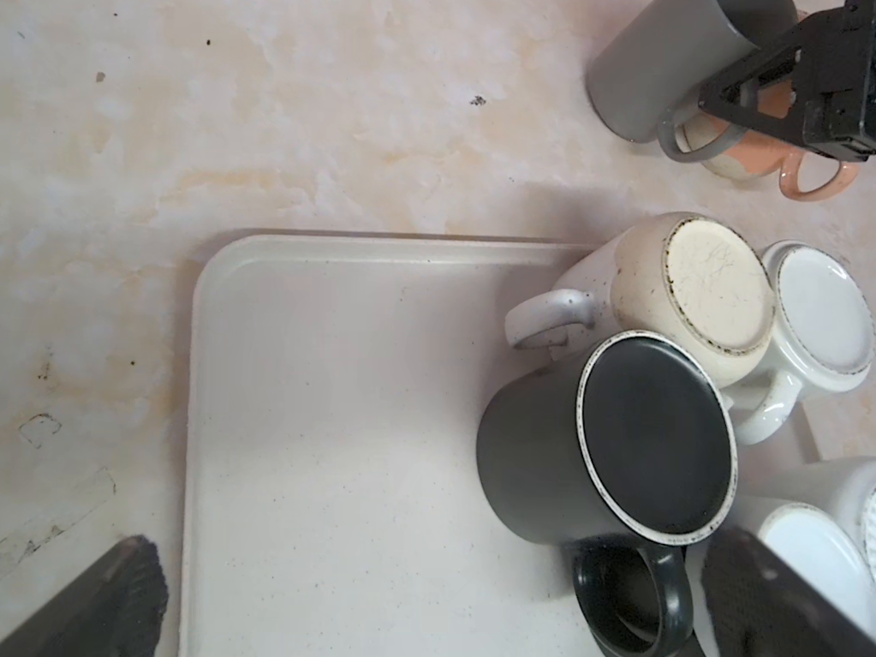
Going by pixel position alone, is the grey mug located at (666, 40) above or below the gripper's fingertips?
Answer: In the photo, the grey mug located at (666, 40) is above the gripper's fingertips.
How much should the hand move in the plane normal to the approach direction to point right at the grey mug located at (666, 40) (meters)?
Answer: Go 0.157 meters to the right and 0.031 meters up.
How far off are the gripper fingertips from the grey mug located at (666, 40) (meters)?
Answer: I estimate 0.362 meters.
